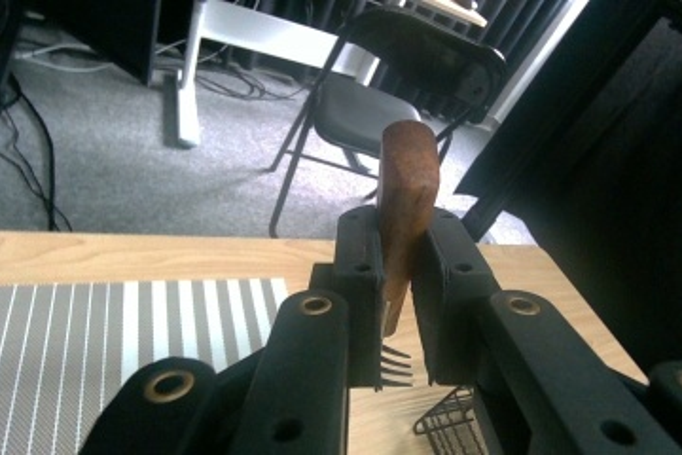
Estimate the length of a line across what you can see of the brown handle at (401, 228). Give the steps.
Actual size ≈ 1.1 cm
Opposite edges: (379, 228), (427, 228)
Size in the image = 427 − 379 = 48 px
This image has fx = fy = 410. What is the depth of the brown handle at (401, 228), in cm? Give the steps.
Distance = focal length × actual size / size in the image = 410 × 1.1 / 48 = 9.4 cm
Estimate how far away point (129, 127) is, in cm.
141.6
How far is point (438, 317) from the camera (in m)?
0.079
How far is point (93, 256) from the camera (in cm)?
36.9
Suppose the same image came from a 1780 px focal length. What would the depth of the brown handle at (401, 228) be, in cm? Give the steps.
Distance = focal length × actual size / size in the image = 1780 × 1.1 / 48 = 40.8 cm
